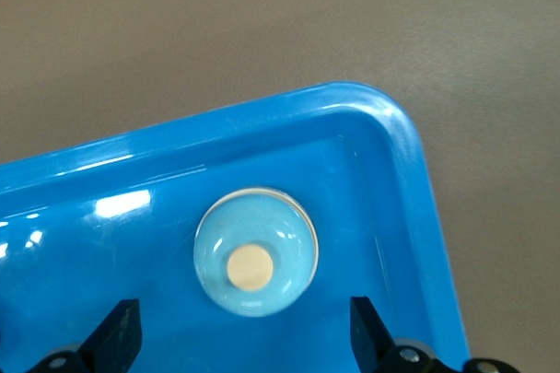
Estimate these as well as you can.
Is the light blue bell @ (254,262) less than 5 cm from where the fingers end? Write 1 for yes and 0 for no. 1
